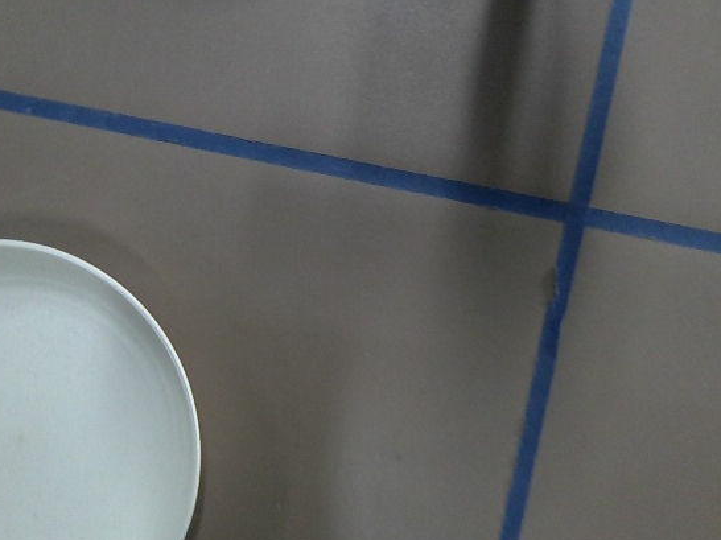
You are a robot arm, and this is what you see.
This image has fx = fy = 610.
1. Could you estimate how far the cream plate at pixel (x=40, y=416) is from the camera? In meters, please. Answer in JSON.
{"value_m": 0.313}
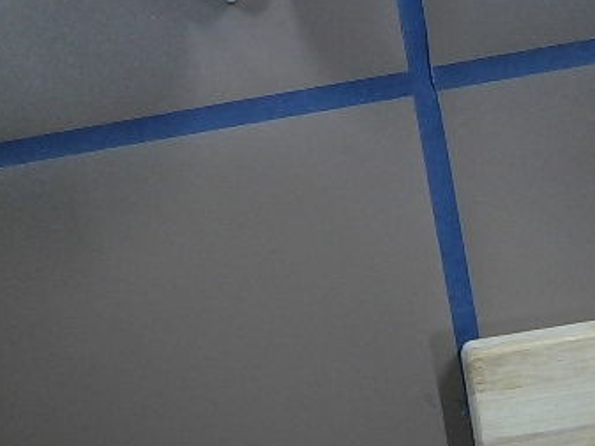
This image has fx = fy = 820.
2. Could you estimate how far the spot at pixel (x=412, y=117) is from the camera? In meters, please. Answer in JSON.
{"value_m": 0.322}
